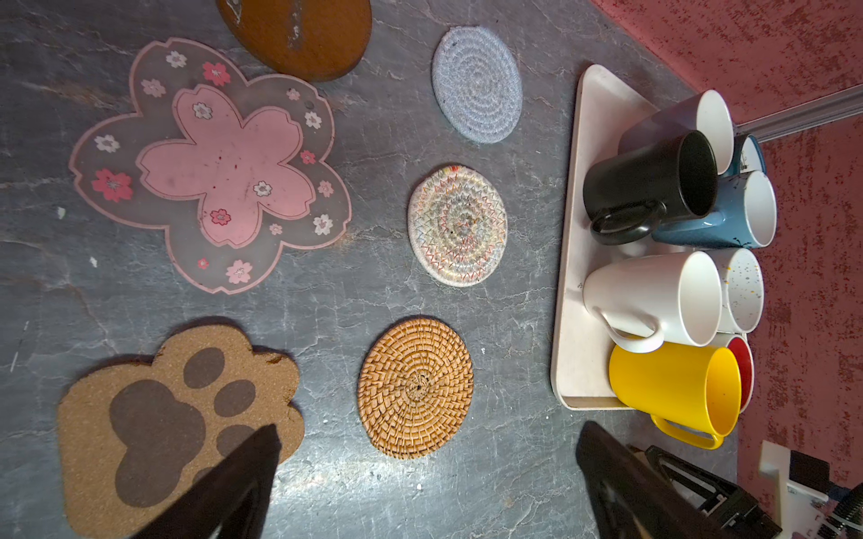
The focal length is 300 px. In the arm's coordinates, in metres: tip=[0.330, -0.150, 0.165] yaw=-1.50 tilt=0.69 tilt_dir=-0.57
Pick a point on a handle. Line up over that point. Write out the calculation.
Handle: pixel (690, 439)
Where the gripper would land: (334, 353)
Gap right in the image ≈ 0.384 m
Gap up in the image ≈ -0.115 m
Image right, in the arm's axes = (cos(yaw), sin(yaw)) = (cos(-1.50), sin(-1.50)) = (0.071, -0.997)
Image up, in the arm's axes = (-sin(yaw), cos(yaw)) = (0.997, 0.071)
Move = gap right · image right + gap up · image up = 0.384 · (0.071, -0.997) + (-0.115) · (0.997, 0.071) = (-0.087, -0.391) m
New position = tip + move = (0.330, -0.150) + (-0.087, -0.391) = (0.243, -0.541) m
Length of the move = √((-0.087)² + (-0.391)²) = 0.401 m
Lined up before moving (within 0.02 m)? 0.401 ≥ 0.02, so no
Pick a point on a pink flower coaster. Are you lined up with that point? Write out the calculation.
Pink flower coaster: pixel (211, 167)
Where the gripper would land: (334, 353)
Gap right in the image ≈ -0.082 m
Gap up in the image ≈ 0.122 m
Image right, in the arm's axes = (cos(yaw), sin(yaw)) = (cos(-1.50), sin(-1.50)) = (0.071, -0.997)
Image up, in the arm's axes = (-sin(yaw), cos(yaw)) = (0.997, 0.071)
Move = gap right · image right + gap up · image up = -0.082 · (0.071, -0.997) + 0.122 · (0.997, 0.071) = (0.116, 0.090) m
New position = tip + move = (0.330, -0.150) + (0.116, 0.090) = (0.446, -0.060) m
Length of the move = √(0.116² + 0.090²) = 0.147 m
Lined up (within 0.02 m)? 0.147 ≥ 0.02, so no
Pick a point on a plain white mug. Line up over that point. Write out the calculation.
Plain white mug: pixel (654, 296)
Where the gripper would land: (334, 353)
Gap right in the image ≈ 0.266 m
Gap up in the image ≈ 0.038 m
Image right, in the arm's axes = (cos(yaw), sin(yaw)) = (cos(-1.50), sin(-1.50)) = (0.071, -0.997)
Image up, in the arm's axes = (-sin(yaw), cos(yaw)) = (0.997, 0.071)
Move = gap right · image right + gap up · image up = 0.266 · (0.071, -0.997) + 0.038 · (0.997, 0.071) = (0.057, -0.263) m
New position = tip + move = (0.330, -0.150) + (0.057, -0.263) = (0.387, -0.413) m
Length of the move = √(0.057² + (-0.263)²) = 0.269 m
Lined up before moving (within 0.02 m)? 0.269 ≥ 0.02, so no
